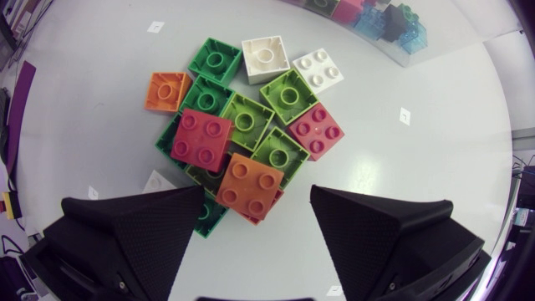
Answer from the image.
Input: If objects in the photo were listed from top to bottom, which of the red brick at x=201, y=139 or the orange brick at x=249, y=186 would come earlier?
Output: The red brick
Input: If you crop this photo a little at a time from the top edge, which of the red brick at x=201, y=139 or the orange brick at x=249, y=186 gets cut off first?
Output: The red brick
